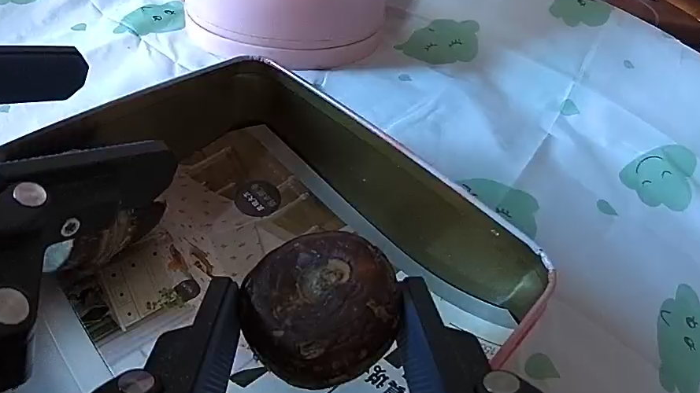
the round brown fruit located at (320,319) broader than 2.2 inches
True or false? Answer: false
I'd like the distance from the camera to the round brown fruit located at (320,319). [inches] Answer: 4.0
